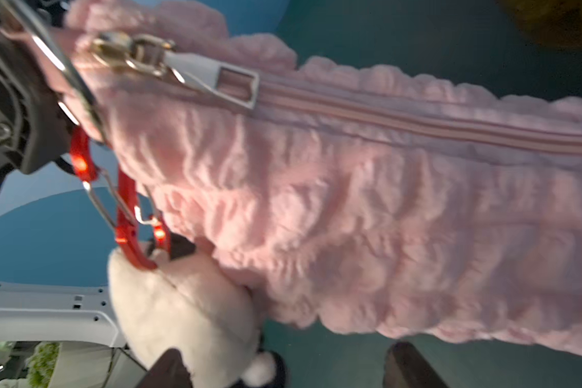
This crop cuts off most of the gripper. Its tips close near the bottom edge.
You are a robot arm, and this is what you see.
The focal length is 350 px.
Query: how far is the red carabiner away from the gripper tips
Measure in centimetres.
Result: The red carabiner sits 7.2cm from the gripper's fingertips.
